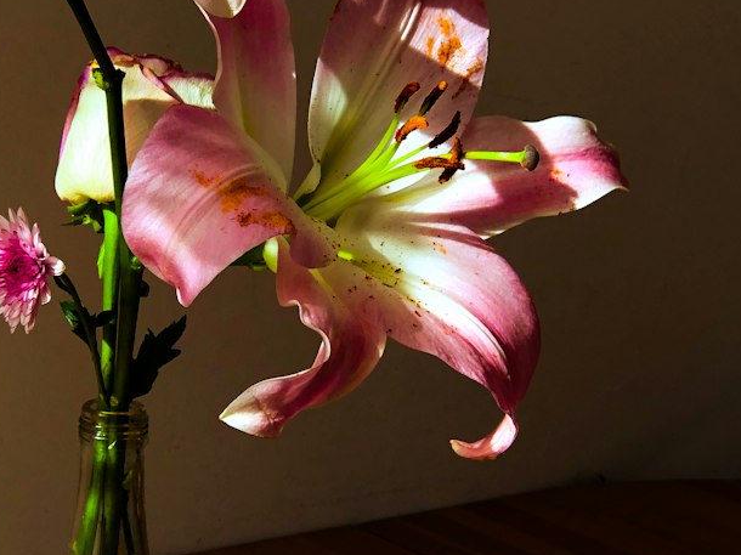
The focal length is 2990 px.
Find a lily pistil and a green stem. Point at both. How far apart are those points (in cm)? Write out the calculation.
Lily pistil: at (408, 156), depth ≈ 104.3 cm
Green stem: at (103, 459), depth ≈ 105.0 cm
Offset across the image ≈ 15.0 cm
Depth offset = 105.0 - 104.3 = 0.7 cm
Straight-line distance = sqrt(offset across the image^2 + depth offset^2) = sqrt(15.0^2 + 0.7^2) = 15.0 cm
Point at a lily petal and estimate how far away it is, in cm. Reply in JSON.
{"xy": [395, 47], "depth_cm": 106.1}
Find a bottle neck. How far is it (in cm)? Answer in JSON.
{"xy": [111, 500], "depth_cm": 105.5}
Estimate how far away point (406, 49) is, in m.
1.060
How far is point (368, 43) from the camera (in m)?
1.058
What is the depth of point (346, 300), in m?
1.012
